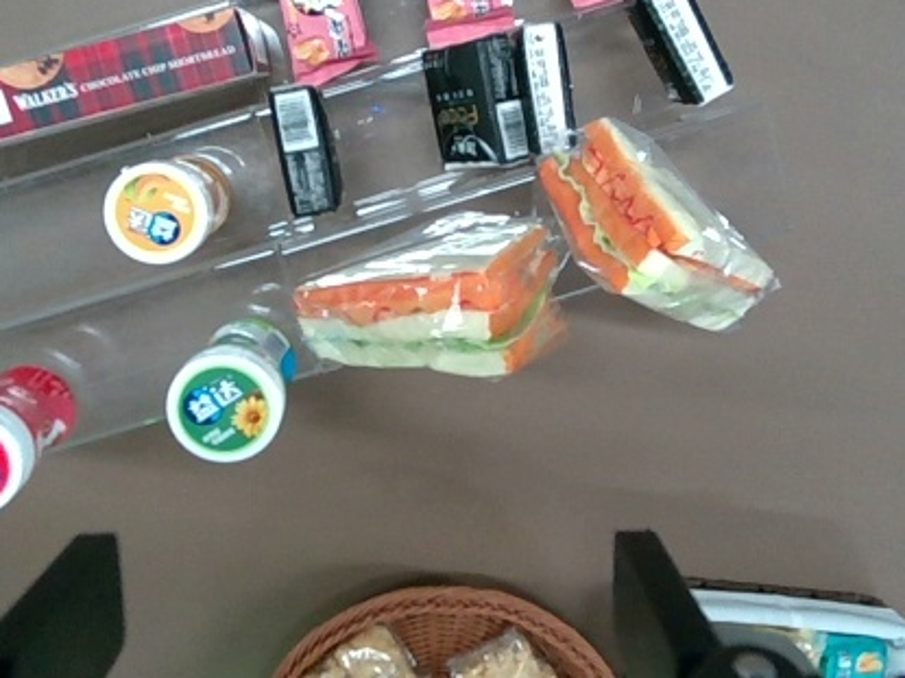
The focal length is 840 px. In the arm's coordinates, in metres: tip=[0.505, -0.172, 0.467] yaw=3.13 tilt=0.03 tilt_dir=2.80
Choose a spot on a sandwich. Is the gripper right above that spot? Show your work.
Sandwich: pixel (646, 227)
Where the gripper would land: (398, 288)
Gap right in the picture: about 0.115 m
Gap up in the picture: about 0.030 m
Picture right, in the arm's axes = (cos(yaw), sin(yaw)) = (cos(3.13), sin(3.13)) = (-1.000, 0.012)
Picture up, in the arm's axes = (-sin(yaw), cos(yaw)) = (-0.012, -1.000)
Move = gap right * picture right + gap up * picture up = 0.115 * (-1.000, 0.012) + 0.030 * (-0.012, -1.000) = (-0.115, -0.029) m
Goal = tip + move = (0.505, -0.172) + (-0.115, -0.029) = (0.390, -0.201) m
Distance to move = sqrt((-0.115)^2 + (-0.029)^2) = 0.119 m
Lined up (within 0.02 m)? 0.119 >= 0.02, so no
